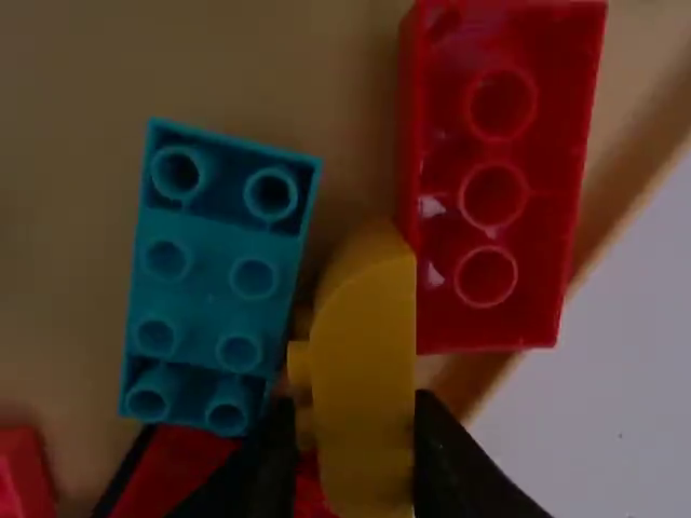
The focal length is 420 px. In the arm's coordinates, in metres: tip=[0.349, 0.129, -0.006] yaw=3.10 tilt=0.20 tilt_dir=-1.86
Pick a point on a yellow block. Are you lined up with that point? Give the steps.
Yellow block: at (367, 366)
Spot straight below the gripper: (356, 415)
Error right in the picture: about 0.001 m
Error up in the picture: about 0.019 m
Picture right, in the arm's axes = (cos(yaw), sin(yaw)) = (cos(3.10), sin(3.10)) = (-0.999, 0.042)
Picture up, in the arm's axes = (-sin(yaw), cos(yaw)) = (-0.042, -0.999)
Move = error right * picture right + error up * picture up = 0.001 * (-0.999, 0.042) + 0.019 * (-0.042, -0.999) = (-0.002, -0.019) m
Goal = tip + move = (0.349, 0.129) + (-0.002, -0.019) = (0.347, 0.110) m
Distance to move = sqrt((-0.002)^2 + (-0.019)^2) = 0.019 m
Lined up (within 0.02 m)? 0.019 < 0.02, so yes
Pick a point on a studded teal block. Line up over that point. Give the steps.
Studded teal block: at (216, 270)
Spot straight below the gripper: (356, 415)
Error right in the picture: about -0.028 m
Error up in the picture: about 0.036 m
Picture right, in the arm's axes = (cos(yaw), sin(yaw)) = (cos(3.10), sin(3.10)) = (-0.999, 0.042)
Picture up, in the arm's axes = (-sin(yaw), cos(yaw)) = (-0.042, -0.999)
Move = error right * picture right + error up * picture up = -0.028 * (-0.999, 0.042) + 0.036 * (-0.042, -0.999) = (0.026, -0.037) m
Goal = tip + move = (0.349, 0.129) + (0.026, -0.037) = (0.375, 0.092) m
Distance to move = sqrt(0.026^2 + (-0.037)^2) = 0.045 m
Lined up before the move (within 0.02 m)? 0.045 >= 0.02, so no
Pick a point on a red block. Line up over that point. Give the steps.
Red block: at (497, 183)
Spot straight below the gripper: (356, 415)
Error right in the picture: about 0.027 m
Error up in the picture: about 0.052 m
Picture right, in the arm's axes = (cos(yaw), sin(yaw)) = (cos(3.10), sin(3.10)) = (-0.999, 0.042)
Picture up, in the arm's axes = (-sin(yaw), cos(yaw)) = (-0.042, -0.999)
Move = error right * picture right + error up * picture up = 0.027 * (-0.999, 0.042) + 0.052 * (-0.042, -0.999) = (-0.029, -0.051) m
Goal = tip + move = (0.349, 0.129) + (-0.029, -0.051) = (0.320, 0.078) m
Distance to move = sqrt((-0.029)^2 + (-0.051)^2) = 0.059 m
Lined up before the move (within 0.02 m)? 0.059 >= 0.02, so no
